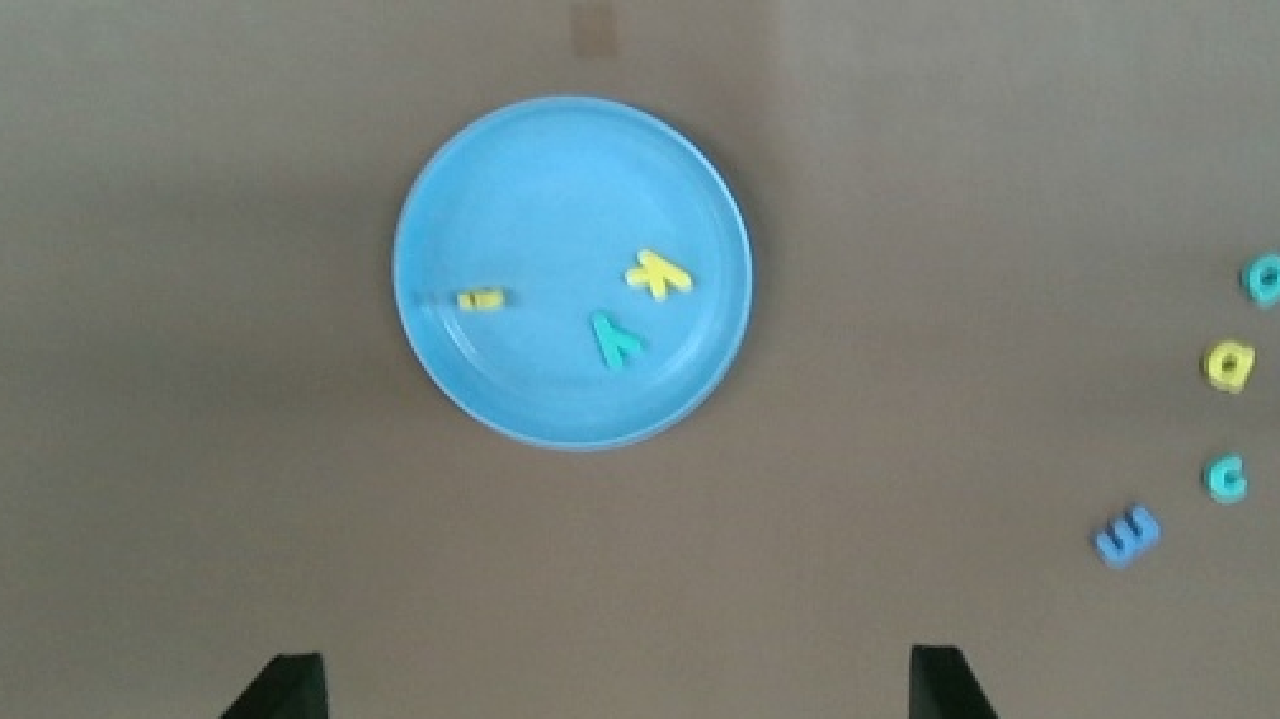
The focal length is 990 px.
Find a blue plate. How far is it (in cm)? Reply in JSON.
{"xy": [572, 252], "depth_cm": 55.9}
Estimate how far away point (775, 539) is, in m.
0.604
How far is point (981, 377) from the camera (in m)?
0.586
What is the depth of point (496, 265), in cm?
55.9
